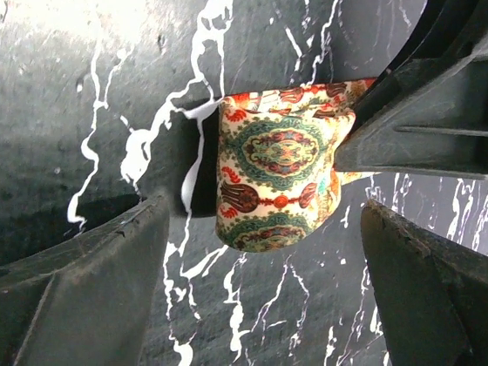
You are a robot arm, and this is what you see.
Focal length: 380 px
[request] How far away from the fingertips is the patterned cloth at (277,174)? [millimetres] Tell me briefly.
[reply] Looks like 15 mm.
